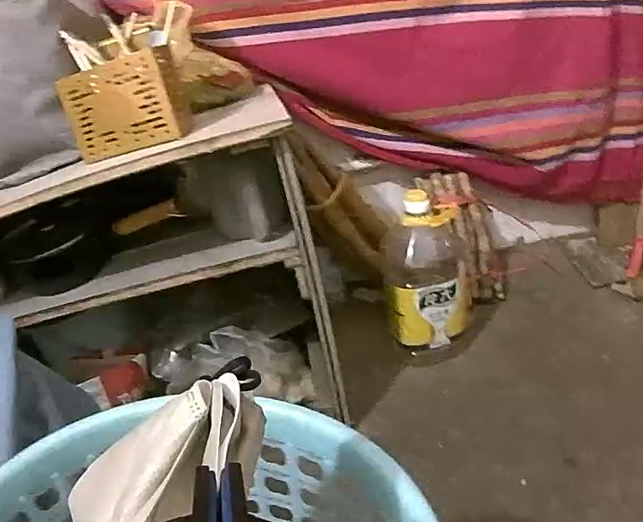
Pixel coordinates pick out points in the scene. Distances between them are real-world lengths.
**Question:** How far do you reckon pixel (168, 45) is from pixel (220, 185)?
**Answer:** 23.2 centimetres.

**Question:** Going by depth from the camera, is pixel (220, 185) the nearer one relative to pixel (378, 382)? Answer yes or no.
**Answer:** Yes.

**Question:** Find the distance between pixel (199, 289) and pixel (303, 225).
**Answer:** 39.5 centimetres.

**Question:** Can you tell how far pixel (487, 423) is from the camera?
**Answer:** 89.2 centimetres.

**Question:** Camera distance of pixel (168, 45)?
**Answer:** 67.1 centimetres.

**Question:** Say the depth of pixel (389, 378).
**Answer:** 102.9 centimetres.

**Question:** How far into the scene is pixel (303, 225), counting from the camera?
**Answer:** 74.2 centimetres.

**Question:** Where along the depth axis is pixel (199, 289), counting from the camera?
**Answer:** 105.0 centimetres.

